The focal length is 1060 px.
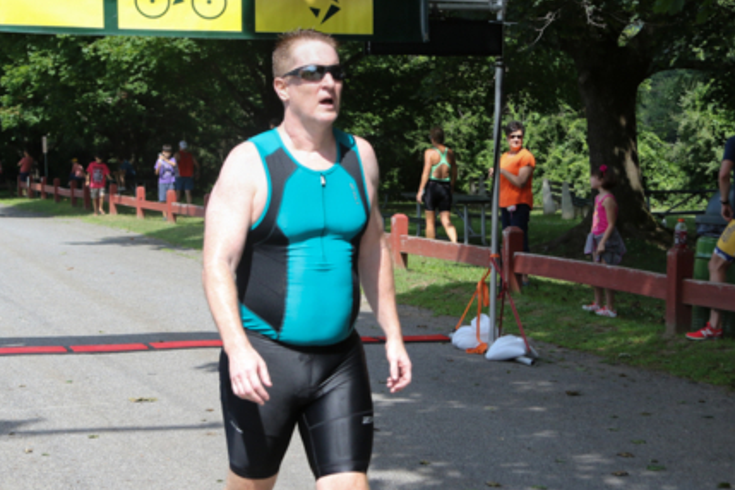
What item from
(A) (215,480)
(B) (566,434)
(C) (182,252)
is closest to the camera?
(A) (215,480)

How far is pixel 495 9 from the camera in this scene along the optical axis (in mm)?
8979

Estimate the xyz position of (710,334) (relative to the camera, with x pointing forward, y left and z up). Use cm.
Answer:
(940, -301, -79)

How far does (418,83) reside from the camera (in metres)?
31.2

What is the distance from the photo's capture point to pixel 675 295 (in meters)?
9.49

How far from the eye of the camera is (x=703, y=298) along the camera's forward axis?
9.18m

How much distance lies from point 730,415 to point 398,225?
27.5 ft

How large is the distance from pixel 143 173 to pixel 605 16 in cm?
3691

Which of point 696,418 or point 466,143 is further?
point 466,143

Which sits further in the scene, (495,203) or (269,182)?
(495,203)

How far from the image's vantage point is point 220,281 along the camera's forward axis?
334 cm

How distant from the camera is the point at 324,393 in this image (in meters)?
3.44

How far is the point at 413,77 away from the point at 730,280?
22028mm

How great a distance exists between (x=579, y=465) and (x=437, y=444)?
0.86 m

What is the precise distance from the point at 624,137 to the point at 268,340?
17175 millimetres

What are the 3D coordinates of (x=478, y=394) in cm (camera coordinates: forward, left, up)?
(768, -80, -108)

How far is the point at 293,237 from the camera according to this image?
3407mm

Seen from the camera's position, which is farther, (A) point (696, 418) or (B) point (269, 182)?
(A) point (696, 418)

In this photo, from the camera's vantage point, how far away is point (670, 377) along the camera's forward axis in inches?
327

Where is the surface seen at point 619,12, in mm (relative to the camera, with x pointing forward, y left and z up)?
(16154, -3863, 3562)

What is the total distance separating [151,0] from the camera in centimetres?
830

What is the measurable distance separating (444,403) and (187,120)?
4113cm

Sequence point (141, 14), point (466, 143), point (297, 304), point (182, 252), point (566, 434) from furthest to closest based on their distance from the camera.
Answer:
point (466, 143) > point (182, 252) > point (141, 14) > point (566, 434) > point (297, 304)
